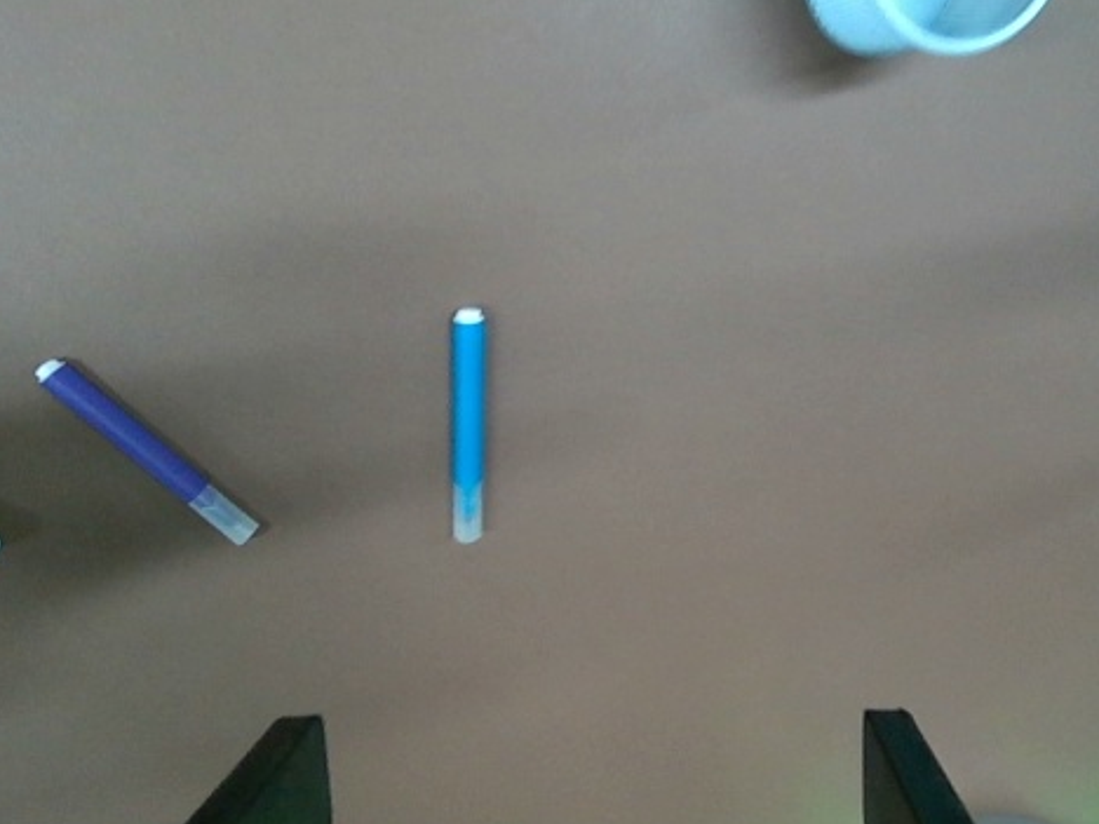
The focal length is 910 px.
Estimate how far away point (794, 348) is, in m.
0.514
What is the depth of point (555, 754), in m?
0.581
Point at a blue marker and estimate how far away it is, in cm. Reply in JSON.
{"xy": [57, 376], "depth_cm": 44.8}
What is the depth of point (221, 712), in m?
0.538
